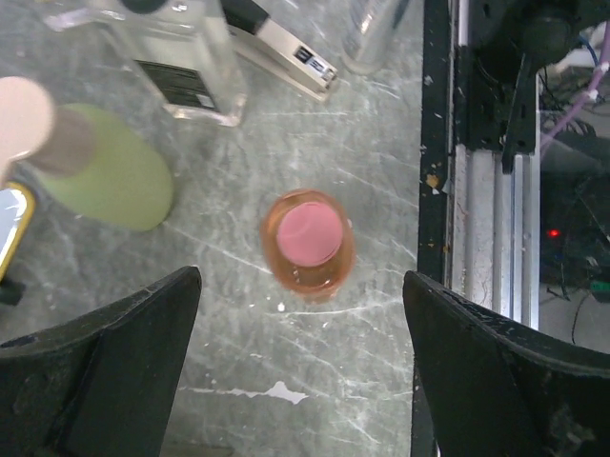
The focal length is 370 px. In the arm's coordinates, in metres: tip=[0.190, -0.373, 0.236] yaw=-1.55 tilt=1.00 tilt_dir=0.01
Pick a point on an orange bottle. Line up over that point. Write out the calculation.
Orange bottle: pixel (306, 230)
Spot straight below the gripper: (306, 278)
Offset right in the picture ≈ 0.000 m
Offset up in the picture ≈ 0.022 m
Picture right, in the arm's axes = (cos(yaw), sin(yaw)) = (cos(-1.55), sin(-1.55)) = (0.021, -1.000)
Picture up, in the arm's axes = (-sin(yaw), cos(yaw)) = (1.000, 0.021)
Move = offset right · picture right + offset up · picture up = 0.000 · (0.021, -1.000) + 0.022 · (1.000, 0.021) = (0.022, 0.000) m
Target = tip + move = (0.190, -0.373) + (0.022, 0.000) = (0.212, -0.373) m
Length of the move = √(0.022² + 0.000²) = 0.022 m
Lined up before moving (within 0.02 m)? 0.022 ≥ 0.02, so no
